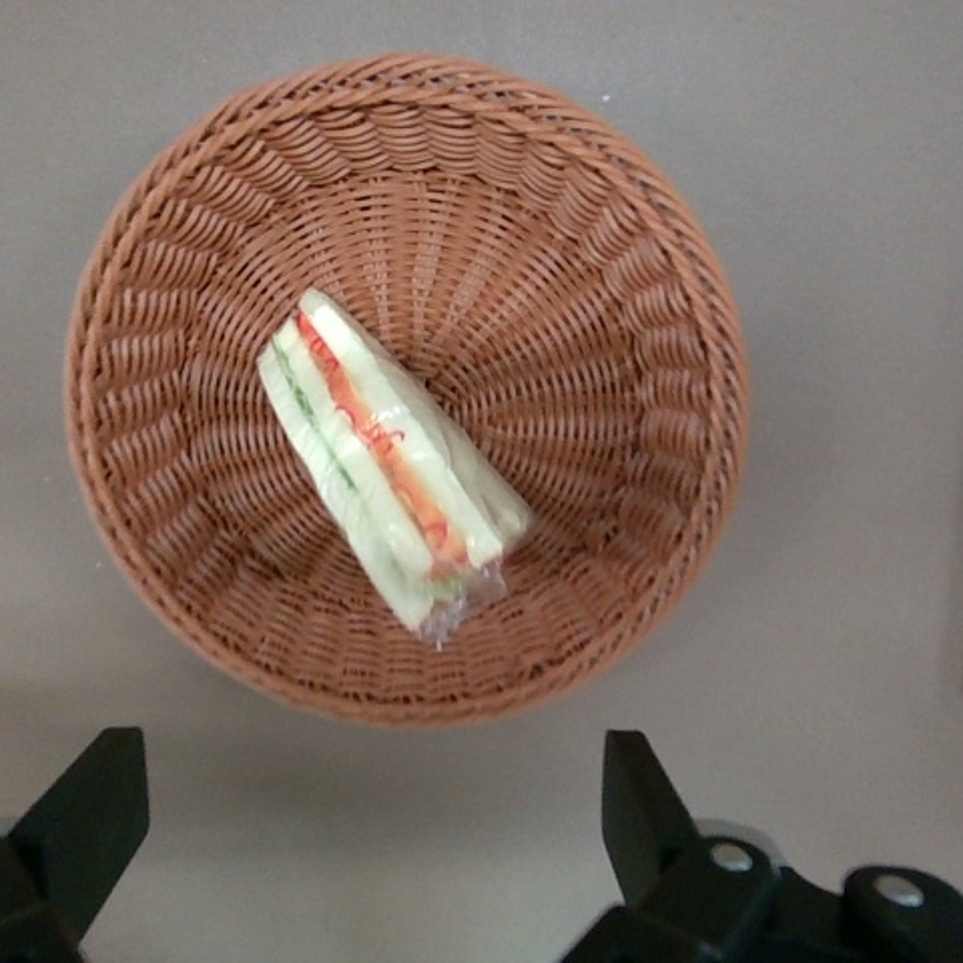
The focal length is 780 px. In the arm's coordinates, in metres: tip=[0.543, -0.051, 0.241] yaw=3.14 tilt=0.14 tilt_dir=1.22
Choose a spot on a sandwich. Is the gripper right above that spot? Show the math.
Sandwich: pixel (386, 468)
Spot straight below the gripper: (418, 541)
Offset right in the picture: about -0.013 m
Offset up in the picture: about 0.020 m
Picture right, in the arm's axes = (cos(yaw), sin(yaw)) = (cos(3.14), sin(3.14)) = (-1.000, 0.002)
Picture up, in the arm's axes = (-sin(yaw), cos(yaw)) = (-0.002, -1.000)
Move = offset right * picture right + offset up * picture up = -0.013 * (-1.000, 0.002) + 0.020 * (-0.002, -1.000) = (0.013, -0.020) m
New position = tip + move = (0.543, -0.051) + (0.013, -0.020) = (0.556, -0.071) m
Length of the move = sqrt(0.013^2 + (-0.020)^2) = 0.024 m
Lined up (within 0.02 m)? 0.024 >= 0.02, so no
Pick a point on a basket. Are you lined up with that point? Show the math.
Basket: pixel (594, 301)
Spot straight below the gripper: (418, 541)
Offset right in the picture: about 0.074 m
Offset up in the picture: about 0.076 m
Picture right, in the arm's axes = (cos(yaw), sin(yaw)) = (cos(3.14), sin(3.14)) = (-1.000, 0.002)
Picture up, in the arm's axes = (-sin(yaw), cos(yaw)) = (-0.002, -1.000)
Move = offset right * picture right + offset up * picture up = 0.074 * (-1.000, 0.002) + 0.076 * (-0.002, -1.000) = (-0.074, -0.076) m
New position = tip + move = (0.543, -0.051) + (-0.074, -0.076) = (0.469, -0.127) m
Length of the move = sqrt((-0.074)^2 + (-0.076)^2) = 0.106 m
Lined up (within 0.02 m)? 0.106 >= 0.02, so no
